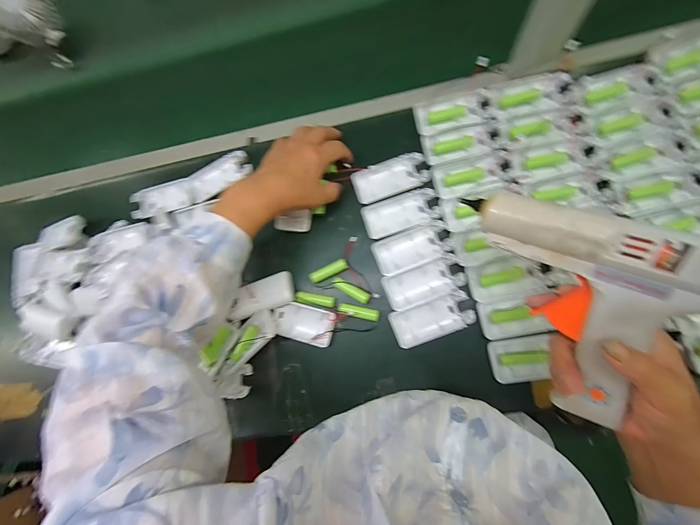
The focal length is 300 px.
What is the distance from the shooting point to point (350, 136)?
421mm

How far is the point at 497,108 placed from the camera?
38.4 centimetres

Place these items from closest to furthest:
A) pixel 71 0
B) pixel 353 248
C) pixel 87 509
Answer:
1. pixel 87 509
2. pixel 353 248
3. pixel 71 0

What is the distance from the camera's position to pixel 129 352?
0.748 ft

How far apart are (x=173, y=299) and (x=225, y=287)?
50 millimetres

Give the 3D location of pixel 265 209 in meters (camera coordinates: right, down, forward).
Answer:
(-0.092, -0.057, 0.320)

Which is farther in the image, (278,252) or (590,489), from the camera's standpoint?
(278,252)

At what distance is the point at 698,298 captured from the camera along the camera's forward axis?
0.196m

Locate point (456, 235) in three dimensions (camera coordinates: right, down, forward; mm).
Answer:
(132, -33, 366)

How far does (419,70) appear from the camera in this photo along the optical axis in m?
0.554

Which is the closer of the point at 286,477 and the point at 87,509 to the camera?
the point at 87,509

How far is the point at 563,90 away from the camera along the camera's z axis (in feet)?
1.205

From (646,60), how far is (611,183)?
15.5 centimetres

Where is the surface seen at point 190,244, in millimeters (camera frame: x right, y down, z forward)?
(-148, -16, 274)

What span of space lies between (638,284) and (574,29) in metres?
0.279

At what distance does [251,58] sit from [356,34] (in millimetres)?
199

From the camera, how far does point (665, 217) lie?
1.086 ft

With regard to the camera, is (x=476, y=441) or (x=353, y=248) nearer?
(x=476, y=441)

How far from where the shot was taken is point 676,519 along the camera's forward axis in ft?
0.803

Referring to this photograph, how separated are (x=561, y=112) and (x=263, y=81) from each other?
1.582ft

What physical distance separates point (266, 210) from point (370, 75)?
1.380 ft

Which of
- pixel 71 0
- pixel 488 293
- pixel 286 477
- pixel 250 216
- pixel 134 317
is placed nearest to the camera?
pixel 286 477

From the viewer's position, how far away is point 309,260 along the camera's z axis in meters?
0.413
